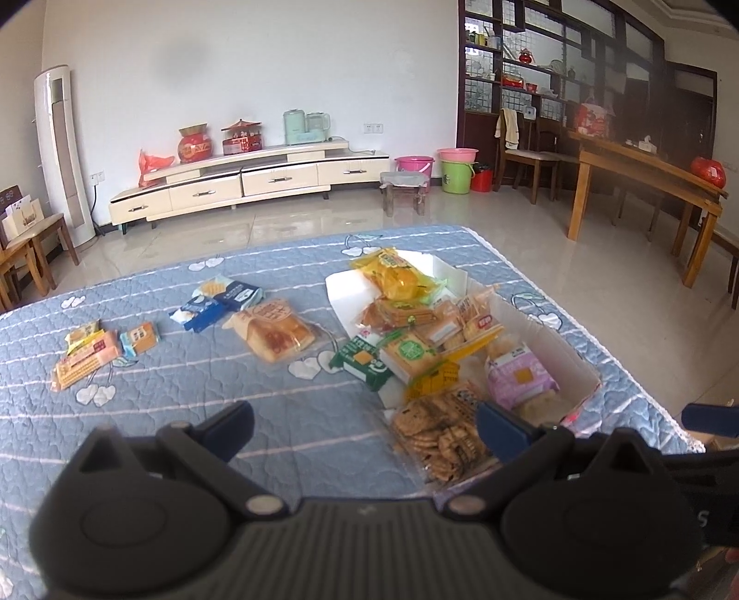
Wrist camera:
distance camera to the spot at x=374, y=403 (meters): 0.3
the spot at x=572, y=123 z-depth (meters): 2.9
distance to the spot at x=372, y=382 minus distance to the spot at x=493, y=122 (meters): -2.4
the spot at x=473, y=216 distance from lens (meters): 2.3
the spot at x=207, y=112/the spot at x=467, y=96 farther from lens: spot at x=467, y=96
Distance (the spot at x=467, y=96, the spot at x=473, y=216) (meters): 1.4
